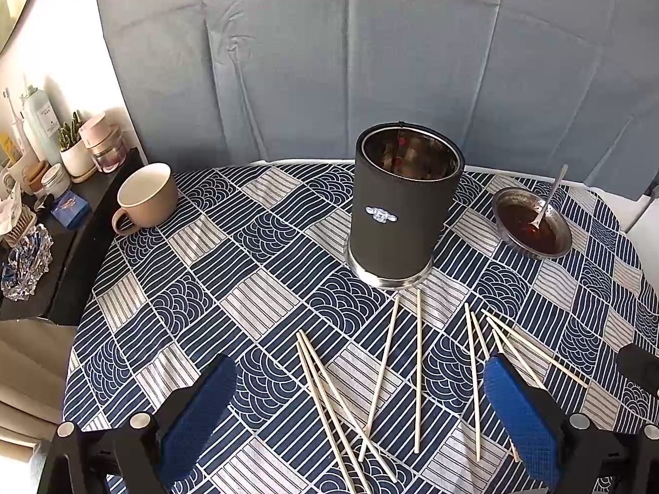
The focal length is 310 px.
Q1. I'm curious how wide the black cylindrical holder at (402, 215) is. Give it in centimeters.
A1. 9.8 centimeters

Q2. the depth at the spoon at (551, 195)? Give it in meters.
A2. 0.436 meters

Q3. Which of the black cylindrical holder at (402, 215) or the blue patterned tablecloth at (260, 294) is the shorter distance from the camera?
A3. the black cylindrical holder

